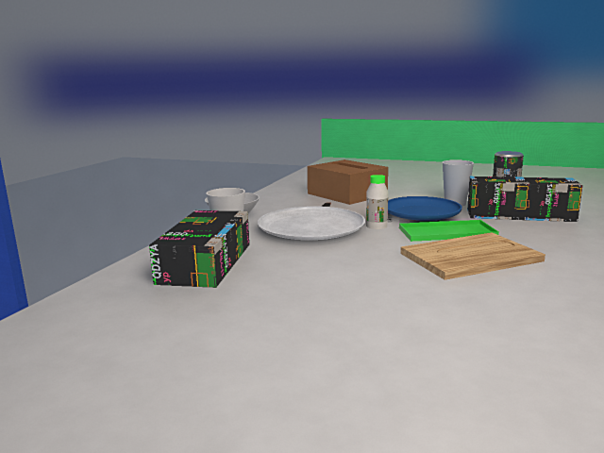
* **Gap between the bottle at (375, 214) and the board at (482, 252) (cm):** 15
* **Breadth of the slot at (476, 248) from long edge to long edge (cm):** 5
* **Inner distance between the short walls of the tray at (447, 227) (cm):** 17
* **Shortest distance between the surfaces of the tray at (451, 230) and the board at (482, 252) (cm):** 1
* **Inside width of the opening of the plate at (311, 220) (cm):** 22
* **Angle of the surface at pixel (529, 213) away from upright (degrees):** 0
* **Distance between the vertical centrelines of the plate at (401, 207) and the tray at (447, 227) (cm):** 15
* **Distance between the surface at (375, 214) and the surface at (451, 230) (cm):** 16
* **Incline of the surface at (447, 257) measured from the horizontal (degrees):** 4
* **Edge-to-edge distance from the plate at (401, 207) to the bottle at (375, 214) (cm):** 3
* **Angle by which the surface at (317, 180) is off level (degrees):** 90
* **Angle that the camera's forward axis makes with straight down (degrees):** 73
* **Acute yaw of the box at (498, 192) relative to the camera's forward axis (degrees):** 78
